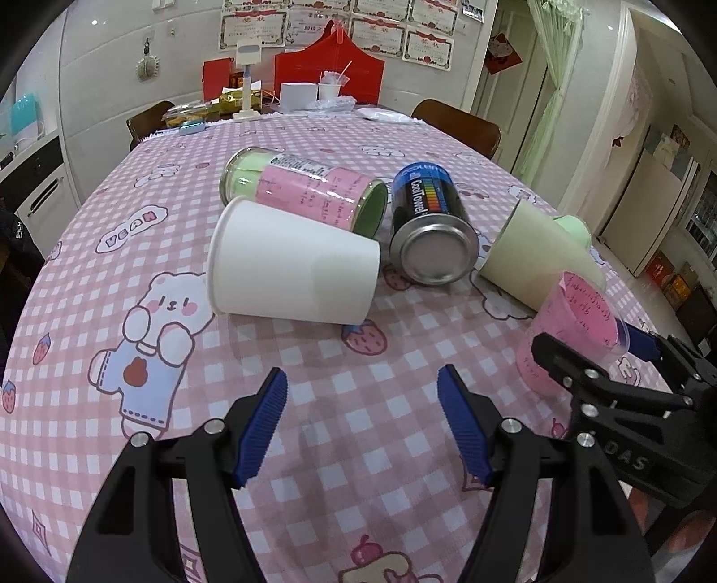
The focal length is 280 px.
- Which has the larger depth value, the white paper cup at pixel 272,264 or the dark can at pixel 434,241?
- Probably the dark can.
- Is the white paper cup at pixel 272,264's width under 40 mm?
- no
